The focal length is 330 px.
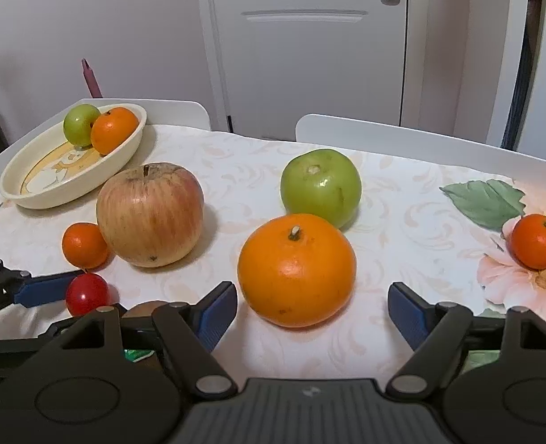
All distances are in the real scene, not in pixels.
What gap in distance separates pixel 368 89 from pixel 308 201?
103.0 cm

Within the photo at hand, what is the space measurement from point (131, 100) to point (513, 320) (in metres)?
0.440

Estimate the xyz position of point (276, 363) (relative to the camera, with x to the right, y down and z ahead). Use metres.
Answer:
(0.001, 0.072, 0.159)

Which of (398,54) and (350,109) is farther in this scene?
(350,109)

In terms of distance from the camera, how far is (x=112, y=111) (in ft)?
1.065

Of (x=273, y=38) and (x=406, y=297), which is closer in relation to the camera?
(x=406, y=297)

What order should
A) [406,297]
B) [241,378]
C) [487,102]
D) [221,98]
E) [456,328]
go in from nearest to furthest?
1. [456,328]
2. [406,297]
3. [241,378]
4. [487,102]
5. [221,98]

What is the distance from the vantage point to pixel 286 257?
0.504 feet

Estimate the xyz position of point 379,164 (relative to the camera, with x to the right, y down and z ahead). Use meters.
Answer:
(0.089, -0.048, 0.267)

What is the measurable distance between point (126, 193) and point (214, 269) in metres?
0.073

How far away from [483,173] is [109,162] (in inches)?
12.97

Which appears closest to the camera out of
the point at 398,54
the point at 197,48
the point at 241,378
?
the point at 241,378

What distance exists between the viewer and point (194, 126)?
0.356 m

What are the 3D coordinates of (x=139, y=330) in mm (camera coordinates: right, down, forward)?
(-38, 30, 85)

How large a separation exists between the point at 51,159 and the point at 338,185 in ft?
1.242

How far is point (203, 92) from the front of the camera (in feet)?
4.442

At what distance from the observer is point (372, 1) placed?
0.856 meters

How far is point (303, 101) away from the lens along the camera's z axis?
1234 mm

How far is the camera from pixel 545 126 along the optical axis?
0.233 m

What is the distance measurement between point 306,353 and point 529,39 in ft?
1.029

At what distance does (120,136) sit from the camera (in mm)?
321

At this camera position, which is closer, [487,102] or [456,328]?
[456,328]

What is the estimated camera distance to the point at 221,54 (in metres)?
1.261
